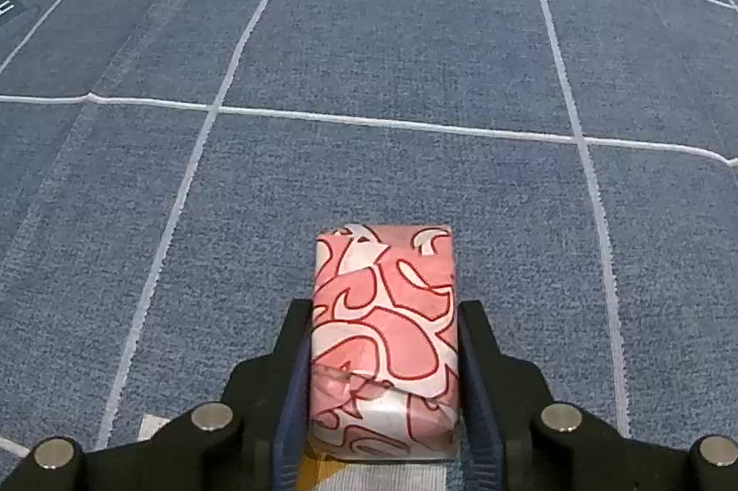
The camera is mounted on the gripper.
**Question:** Hey, how wide's the pink patterned pack at (x=384, y=344)? Roughly is fine. Reply in plain English.
**Answer:** About 3 centimetres, judging by the image.

**Question:** What's the range from the camera to the pink patterned pack at (x=384, y=344)? Roughly is fine. Reply in plain English.
**Answer:** The camera is 10 centimetres from the pink patterned pack at (x=384, y=344).

**Question:** How far away does the blue gridded cloth at (x=625, y=103) sit from the point where this was shot? Roughly is fine. Reply in plain English.
**Answer:** I'd estimate 18 centimetres.

